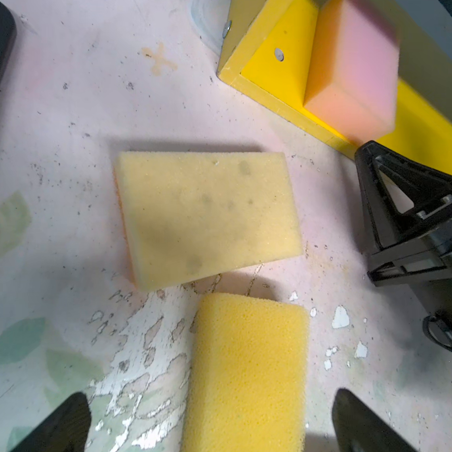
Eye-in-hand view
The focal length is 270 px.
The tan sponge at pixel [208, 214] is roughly 6.8 cm across.
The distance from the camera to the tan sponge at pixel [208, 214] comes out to 15.7 cm.
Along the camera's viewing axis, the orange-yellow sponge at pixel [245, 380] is 15.0 cm out.
